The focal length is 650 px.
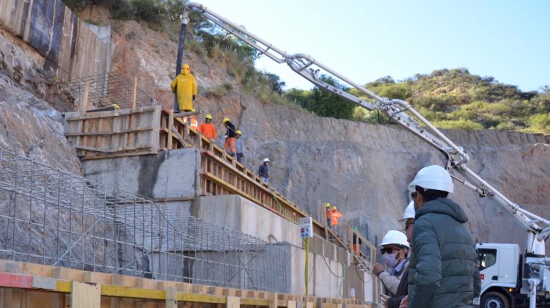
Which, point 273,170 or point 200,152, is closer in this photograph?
point 200,152

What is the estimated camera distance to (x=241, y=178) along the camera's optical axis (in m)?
18.5

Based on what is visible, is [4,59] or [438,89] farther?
[438,89]

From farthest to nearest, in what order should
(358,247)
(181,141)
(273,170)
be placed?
(273,170) > (358,247) > (181,141)

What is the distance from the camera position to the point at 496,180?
37562 millimetres

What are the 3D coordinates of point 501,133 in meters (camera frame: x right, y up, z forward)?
(13.96, 1.24, 40.12)

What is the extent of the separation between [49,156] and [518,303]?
15.9 metres

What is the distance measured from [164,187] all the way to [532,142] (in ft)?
99.8

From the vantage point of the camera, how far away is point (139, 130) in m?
16.2

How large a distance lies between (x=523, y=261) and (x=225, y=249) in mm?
13646

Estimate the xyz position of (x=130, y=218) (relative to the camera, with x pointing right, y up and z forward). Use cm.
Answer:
(-271, -121, 1220)

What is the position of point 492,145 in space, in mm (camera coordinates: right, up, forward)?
(13228, 513, 39688)

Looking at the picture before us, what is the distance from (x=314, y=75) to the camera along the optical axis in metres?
21.4

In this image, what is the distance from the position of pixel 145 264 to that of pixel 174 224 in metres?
1.38

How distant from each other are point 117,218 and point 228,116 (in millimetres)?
22509

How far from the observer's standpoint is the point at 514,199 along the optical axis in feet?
122

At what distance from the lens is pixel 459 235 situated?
4637 millimetres

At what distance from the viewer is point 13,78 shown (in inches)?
825

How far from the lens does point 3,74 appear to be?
65.1 ft

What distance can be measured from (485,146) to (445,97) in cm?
2899

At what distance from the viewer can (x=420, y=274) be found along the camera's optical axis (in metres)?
4.31

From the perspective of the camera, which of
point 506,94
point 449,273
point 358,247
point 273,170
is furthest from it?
point 506,94

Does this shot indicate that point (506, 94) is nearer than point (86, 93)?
No
